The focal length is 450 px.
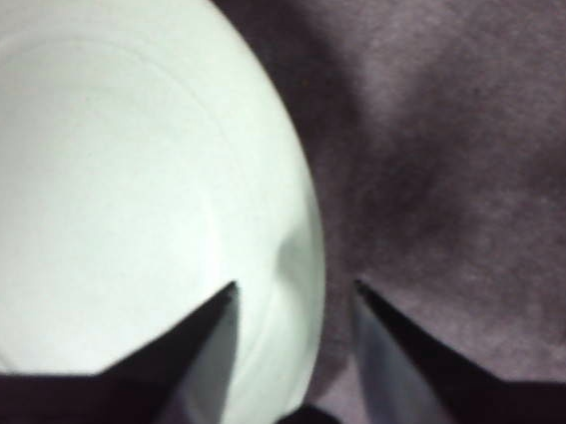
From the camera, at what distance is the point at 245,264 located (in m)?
0.153

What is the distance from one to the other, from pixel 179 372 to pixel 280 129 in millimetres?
68

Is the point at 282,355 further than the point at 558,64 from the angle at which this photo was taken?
Yes

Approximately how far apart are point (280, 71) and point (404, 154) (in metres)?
0.047

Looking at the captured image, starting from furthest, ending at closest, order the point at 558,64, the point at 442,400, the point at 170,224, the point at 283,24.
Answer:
the point at 170,224, the point at 283,24, the point at 558,64, the point at 442,400

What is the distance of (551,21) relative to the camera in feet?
0.374

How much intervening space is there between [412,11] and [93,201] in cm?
12.7

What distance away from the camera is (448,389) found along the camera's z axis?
72 millimetres

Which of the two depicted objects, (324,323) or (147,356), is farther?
(324,323)

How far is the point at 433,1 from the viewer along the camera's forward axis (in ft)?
0.402

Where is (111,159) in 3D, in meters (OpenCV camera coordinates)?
(-0.062, -0.019, 0.165)

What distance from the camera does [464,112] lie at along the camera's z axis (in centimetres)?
12.5

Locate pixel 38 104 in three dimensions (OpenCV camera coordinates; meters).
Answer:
(-0.089, -0.040, 0.169)

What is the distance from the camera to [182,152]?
0.506 ft

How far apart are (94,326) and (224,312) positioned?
9.8cm

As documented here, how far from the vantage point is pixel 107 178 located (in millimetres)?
167

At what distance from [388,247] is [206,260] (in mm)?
63

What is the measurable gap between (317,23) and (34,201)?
12.8 cm

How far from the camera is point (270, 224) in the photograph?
0.143 m

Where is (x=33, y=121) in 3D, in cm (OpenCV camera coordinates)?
(-9.3, -3.4, 17.2)

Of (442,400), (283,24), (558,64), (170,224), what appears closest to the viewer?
(442,400)

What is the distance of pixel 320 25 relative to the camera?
0.440 feet
